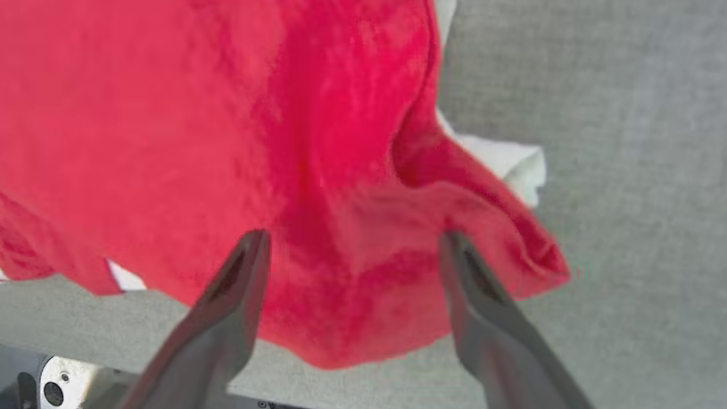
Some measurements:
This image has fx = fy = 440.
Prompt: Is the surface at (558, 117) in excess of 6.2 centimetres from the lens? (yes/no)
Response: Yes

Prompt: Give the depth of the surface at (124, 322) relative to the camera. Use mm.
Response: 162 millimetres

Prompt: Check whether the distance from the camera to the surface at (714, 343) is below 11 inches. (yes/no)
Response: Yes

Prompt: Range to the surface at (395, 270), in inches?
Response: 4.9 inches

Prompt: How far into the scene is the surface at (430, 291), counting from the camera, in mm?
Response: 127 millimetres

